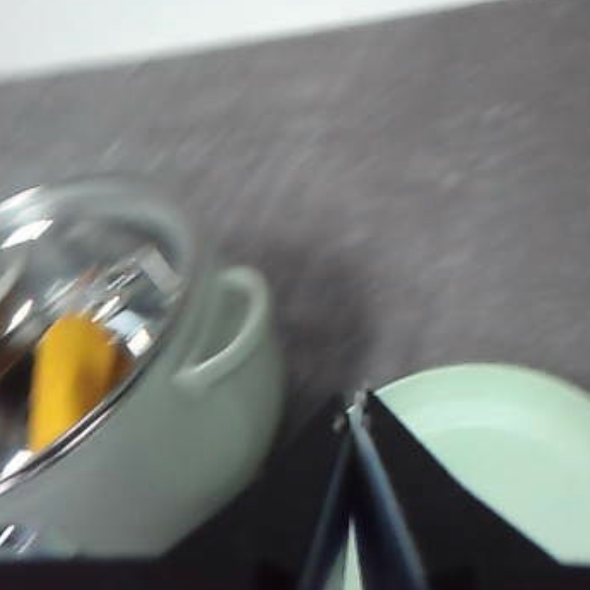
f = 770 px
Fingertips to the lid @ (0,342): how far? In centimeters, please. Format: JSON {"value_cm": 42.6}
